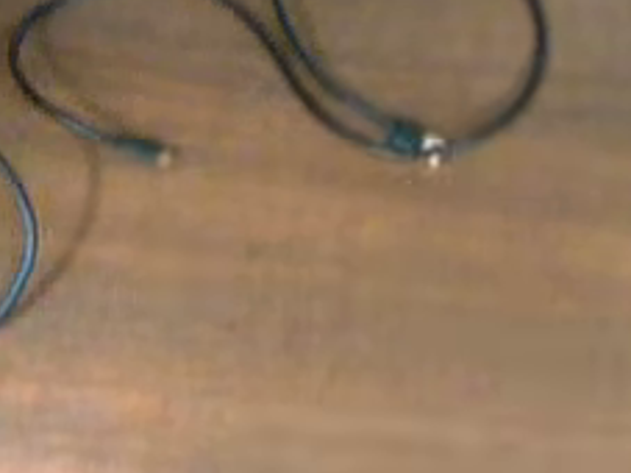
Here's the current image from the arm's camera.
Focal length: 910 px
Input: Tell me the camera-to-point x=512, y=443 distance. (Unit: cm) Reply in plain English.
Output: From the viewpoint of this photo, point x=512, y=443 is 42.7cm away.
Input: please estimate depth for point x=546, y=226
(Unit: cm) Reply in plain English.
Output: Point x=546, y=226 lies at roughly 47.0cm from the camera.
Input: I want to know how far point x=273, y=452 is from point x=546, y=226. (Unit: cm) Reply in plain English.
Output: The straight-line distance between point x=273, y=452 and point x=546, y=226 is 18.2cm.
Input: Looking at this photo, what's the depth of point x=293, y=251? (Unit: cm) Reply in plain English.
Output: The estimated depth of point x=293, y=251 from the camera is 47.8cm.
